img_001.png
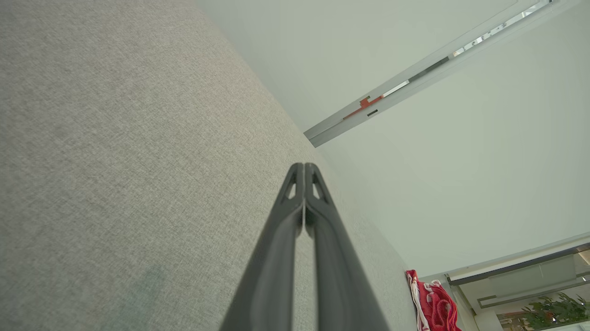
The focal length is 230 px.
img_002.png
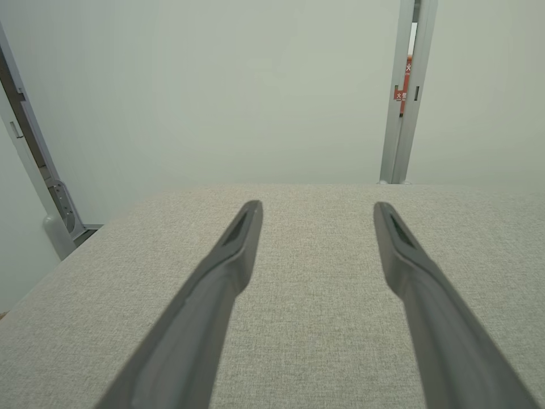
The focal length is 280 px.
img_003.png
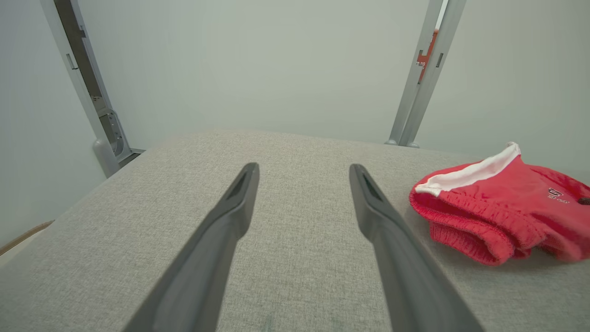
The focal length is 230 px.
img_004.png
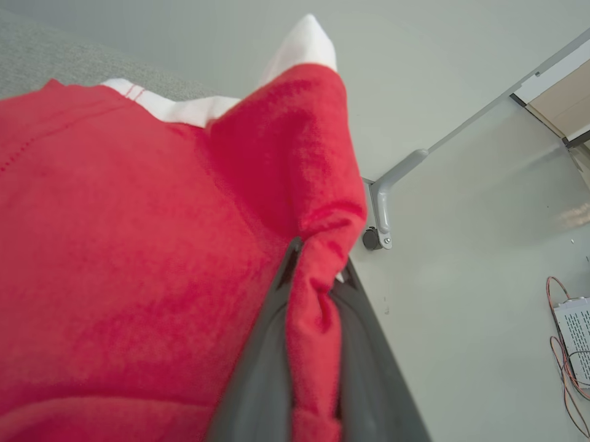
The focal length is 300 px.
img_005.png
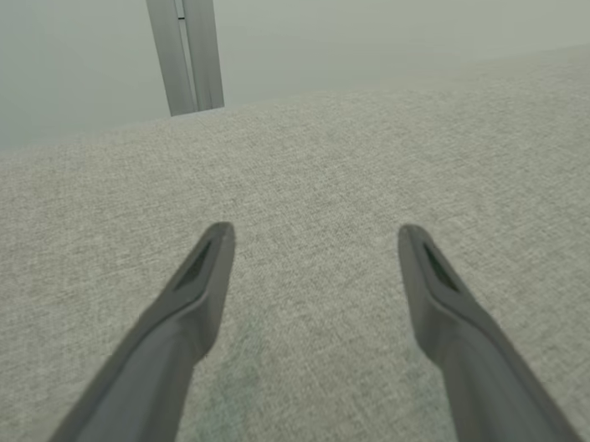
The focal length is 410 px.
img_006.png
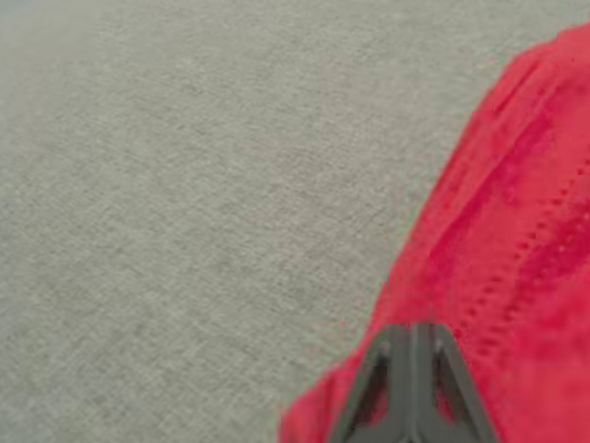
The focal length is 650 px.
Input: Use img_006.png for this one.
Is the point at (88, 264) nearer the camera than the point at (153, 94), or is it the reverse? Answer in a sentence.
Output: That would be the point at (88, 264).
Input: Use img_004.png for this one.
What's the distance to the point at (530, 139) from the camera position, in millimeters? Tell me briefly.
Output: Around 2362 millimeters.
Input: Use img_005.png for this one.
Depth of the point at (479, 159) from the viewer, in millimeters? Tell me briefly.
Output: Roughly 196 millimeters.
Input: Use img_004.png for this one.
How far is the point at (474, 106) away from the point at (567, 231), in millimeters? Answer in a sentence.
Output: The distance is about 1832 millimeters.
